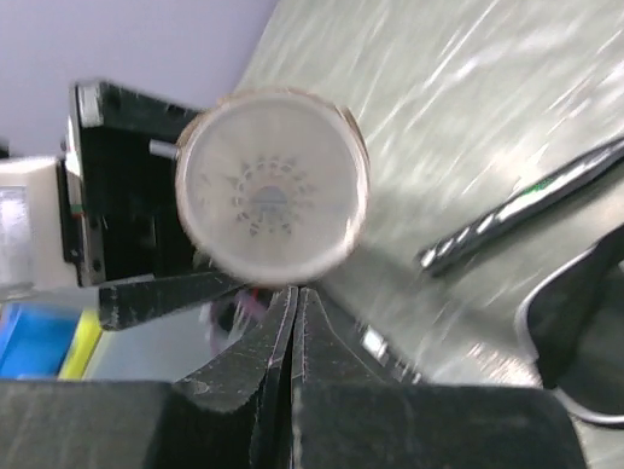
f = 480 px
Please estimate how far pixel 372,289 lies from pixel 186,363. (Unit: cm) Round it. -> About 33 centimeters
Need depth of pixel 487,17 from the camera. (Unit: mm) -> About 460 millimeters
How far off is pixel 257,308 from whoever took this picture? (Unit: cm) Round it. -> About 58 centimeters
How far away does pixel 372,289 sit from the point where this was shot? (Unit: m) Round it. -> About 0.48 meters
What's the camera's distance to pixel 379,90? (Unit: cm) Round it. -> About 54 centimeters
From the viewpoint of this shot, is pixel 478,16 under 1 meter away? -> Yes
